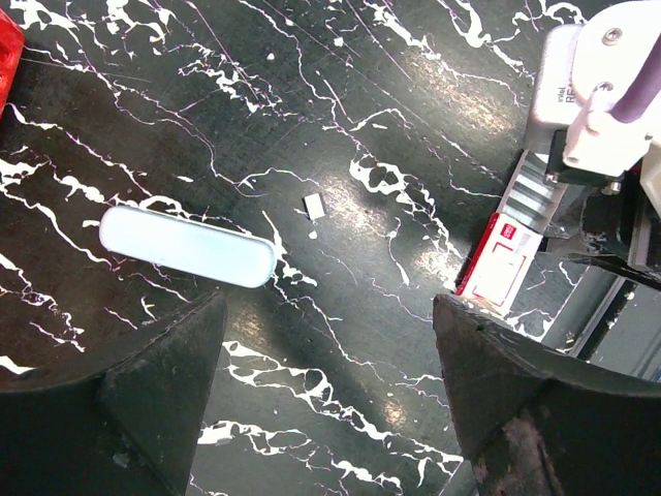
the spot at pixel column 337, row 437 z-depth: 11.8 inches
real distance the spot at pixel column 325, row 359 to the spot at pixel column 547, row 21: 11.9 inches
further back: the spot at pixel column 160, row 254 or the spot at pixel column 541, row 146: the spot at pixel column 160, row 254
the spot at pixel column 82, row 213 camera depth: 10.5 inches
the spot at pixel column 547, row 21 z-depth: 11.8 inches
